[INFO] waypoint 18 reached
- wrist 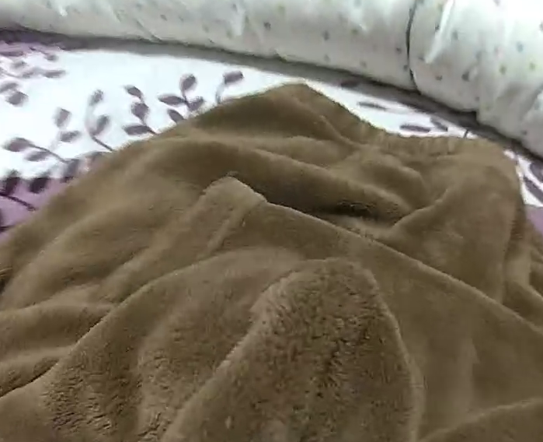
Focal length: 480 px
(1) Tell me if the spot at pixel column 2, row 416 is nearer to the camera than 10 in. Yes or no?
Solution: yes
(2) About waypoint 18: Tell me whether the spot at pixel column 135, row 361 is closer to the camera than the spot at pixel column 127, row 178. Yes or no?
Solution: yes
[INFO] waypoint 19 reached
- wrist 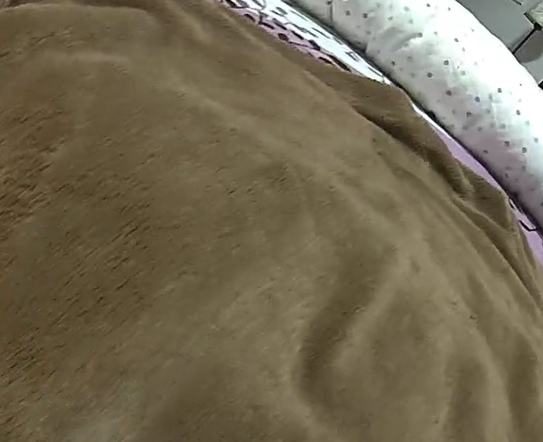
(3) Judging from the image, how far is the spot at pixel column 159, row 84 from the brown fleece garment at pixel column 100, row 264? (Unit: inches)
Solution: 4.4
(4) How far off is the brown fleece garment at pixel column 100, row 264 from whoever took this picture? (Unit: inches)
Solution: 5.2
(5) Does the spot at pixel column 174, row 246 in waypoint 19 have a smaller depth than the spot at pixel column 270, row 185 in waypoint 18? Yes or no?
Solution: yes
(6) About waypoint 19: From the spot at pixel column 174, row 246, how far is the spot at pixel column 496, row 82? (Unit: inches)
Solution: 22.1
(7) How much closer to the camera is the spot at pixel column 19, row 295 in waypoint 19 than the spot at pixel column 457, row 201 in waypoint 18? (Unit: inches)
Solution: 4.7
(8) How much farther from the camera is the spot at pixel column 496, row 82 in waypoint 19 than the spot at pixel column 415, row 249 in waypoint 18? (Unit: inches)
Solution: 13.8
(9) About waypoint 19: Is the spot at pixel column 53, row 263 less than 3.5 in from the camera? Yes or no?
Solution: no
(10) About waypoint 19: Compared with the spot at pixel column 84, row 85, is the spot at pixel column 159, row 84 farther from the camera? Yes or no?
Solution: yes
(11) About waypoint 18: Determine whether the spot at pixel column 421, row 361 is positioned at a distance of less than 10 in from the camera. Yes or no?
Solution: yes
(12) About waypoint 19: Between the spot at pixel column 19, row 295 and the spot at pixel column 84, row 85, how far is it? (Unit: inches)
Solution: 3.9
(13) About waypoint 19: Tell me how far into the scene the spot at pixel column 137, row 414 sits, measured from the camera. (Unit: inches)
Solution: 4.5
